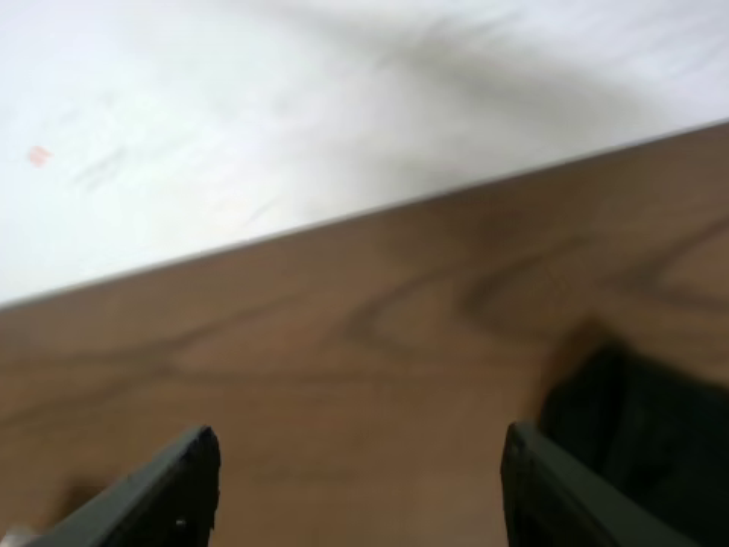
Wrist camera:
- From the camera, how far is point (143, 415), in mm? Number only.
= 419
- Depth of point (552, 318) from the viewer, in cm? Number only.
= 33.5
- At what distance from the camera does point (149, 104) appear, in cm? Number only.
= 30.0
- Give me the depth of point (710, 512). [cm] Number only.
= 26.7
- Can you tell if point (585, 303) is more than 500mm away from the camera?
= No.
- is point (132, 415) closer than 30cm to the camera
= No.
